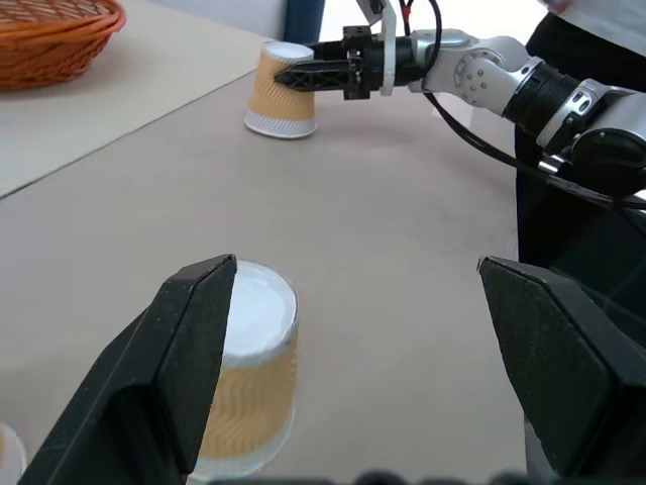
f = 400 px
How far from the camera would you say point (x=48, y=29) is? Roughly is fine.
It's about 37 cm away.
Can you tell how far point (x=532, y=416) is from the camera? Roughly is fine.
Depth: 8 cm.
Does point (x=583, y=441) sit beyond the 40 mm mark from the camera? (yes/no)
Yes
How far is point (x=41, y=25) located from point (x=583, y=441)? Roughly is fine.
Roughly 49 cm.
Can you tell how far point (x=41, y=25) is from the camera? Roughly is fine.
Estimated at 37 cm.
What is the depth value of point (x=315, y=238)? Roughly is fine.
Its depth is about 32 cm.
